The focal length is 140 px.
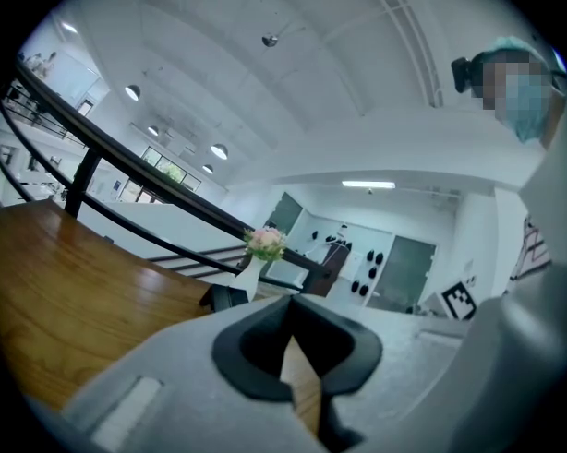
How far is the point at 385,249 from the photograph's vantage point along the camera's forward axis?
340.7 cm

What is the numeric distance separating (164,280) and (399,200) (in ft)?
15.909

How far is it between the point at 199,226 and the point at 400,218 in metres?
4.787

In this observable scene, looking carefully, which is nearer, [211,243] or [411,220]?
[211,243]

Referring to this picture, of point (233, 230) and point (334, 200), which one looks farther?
point (334, 200)

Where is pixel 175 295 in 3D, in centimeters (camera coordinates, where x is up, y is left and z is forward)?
(-27.0, 42.2, 43.3)

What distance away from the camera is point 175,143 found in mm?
5748

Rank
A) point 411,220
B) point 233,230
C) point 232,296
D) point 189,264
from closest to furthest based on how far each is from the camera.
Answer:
1. point 232,296
2. point 233,230
3. point 189,264
4. point 411,220

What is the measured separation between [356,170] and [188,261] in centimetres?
296.0

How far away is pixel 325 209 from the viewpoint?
16.871 ft

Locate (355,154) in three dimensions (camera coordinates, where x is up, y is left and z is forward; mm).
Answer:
(1215, -1212, 2040)

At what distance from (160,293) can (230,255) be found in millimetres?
2192

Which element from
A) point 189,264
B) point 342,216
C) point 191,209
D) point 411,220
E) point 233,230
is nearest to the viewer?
point 191,209

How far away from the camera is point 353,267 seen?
12.507 ft

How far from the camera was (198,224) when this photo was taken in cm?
200.9

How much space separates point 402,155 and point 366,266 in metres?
3.108

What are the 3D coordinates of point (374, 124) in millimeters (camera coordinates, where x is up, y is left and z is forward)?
(1934, -1697, 1995)

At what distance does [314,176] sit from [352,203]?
248.0 cm

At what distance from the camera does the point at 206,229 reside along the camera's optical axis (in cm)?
211.9

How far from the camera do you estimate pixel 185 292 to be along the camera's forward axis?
0.490m

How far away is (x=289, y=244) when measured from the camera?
5.421 metres

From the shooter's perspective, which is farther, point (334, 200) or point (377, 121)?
point (334, 200)

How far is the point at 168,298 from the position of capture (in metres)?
0.393
